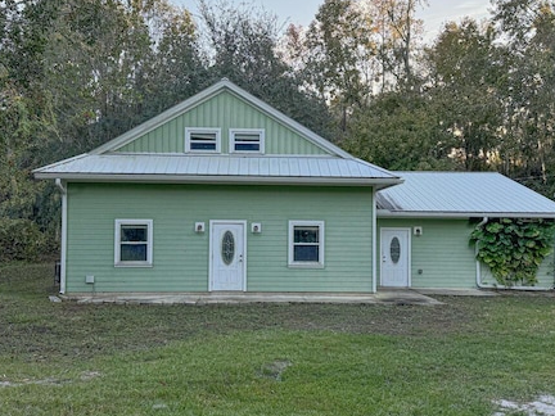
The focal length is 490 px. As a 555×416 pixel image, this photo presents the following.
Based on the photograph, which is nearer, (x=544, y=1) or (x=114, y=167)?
(x=114, y=167)

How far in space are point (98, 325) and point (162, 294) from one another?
11.4 ft

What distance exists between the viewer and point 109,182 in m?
11.7

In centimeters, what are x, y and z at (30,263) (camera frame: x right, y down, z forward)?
(-1020, 232, 2037)

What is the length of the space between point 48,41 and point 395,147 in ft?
56.6

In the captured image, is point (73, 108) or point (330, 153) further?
point (73, 108)

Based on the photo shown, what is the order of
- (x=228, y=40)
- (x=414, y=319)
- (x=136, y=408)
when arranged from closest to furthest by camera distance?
(x=136, y=408), (x=414, y=319), (x=228, y=40)

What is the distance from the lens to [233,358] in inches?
233

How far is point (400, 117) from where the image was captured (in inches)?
985

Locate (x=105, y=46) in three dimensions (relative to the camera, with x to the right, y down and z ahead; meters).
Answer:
(-4.55, -4.28, 13.25)

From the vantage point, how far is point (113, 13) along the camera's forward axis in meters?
12.6

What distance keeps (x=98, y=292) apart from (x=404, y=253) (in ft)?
26.6

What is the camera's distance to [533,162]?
25.1 metres

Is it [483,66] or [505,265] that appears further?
[483,66]

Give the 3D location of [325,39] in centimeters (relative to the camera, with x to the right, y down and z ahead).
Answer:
(292, -1020, 3012)

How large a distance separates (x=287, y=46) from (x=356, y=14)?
4666 millimetres

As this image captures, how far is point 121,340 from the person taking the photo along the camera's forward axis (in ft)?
23.0

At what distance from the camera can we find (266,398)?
456cm

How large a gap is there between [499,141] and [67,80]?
21.1m

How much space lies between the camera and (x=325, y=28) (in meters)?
30.1

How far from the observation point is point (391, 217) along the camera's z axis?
1358cm

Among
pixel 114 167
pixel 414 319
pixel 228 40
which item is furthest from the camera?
pixel 228 40

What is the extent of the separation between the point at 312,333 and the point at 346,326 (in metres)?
0.90
